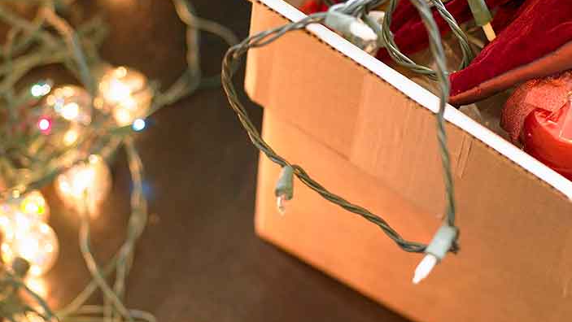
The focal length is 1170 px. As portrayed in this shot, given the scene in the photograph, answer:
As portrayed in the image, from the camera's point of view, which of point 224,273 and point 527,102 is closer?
point 527,102

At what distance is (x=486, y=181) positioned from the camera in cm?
84

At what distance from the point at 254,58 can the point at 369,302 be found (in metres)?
0.33

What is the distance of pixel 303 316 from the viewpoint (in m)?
1.13

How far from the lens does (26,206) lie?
110 cm

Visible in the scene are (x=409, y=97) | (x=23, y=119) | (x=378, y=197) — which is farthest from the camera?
(x=23, y=119)

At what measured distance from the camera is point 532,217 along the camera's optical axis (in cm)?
85

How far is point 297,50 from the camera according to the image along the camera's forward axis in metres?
0.86

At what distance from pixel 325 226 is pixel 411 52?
211 millimetres

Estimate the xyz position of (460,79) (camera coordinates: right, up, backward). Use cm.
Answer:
(13, 6, -87)

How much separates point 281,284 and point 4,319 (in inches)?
10.4

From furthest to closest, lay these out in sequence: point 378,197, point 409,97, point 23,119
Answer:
point 23,119 > point 378,197 > point 409,97

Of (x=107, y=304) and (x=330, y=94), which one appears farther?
(x=107, y=304)

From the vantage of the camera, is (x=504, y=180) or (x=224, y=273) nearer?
(x=504, y=180)

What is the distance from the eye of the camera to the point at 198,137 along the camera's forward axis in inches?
47.3

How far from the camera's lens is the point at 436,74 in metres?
0.84

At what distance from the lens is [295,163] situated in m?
1.01

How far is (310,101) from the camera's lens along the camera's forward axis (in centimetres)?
91

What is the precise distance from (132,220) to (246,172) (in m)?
0.13

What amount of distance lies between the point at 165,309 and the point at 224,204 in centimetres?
13

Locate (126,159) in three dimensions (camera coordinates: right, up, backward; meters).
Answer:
(-0.16, 0.00, -1.18)

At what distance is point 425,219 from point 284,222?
19 centimetres

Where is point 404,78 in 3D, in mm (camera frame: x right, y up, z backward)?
(83, 58, -819)
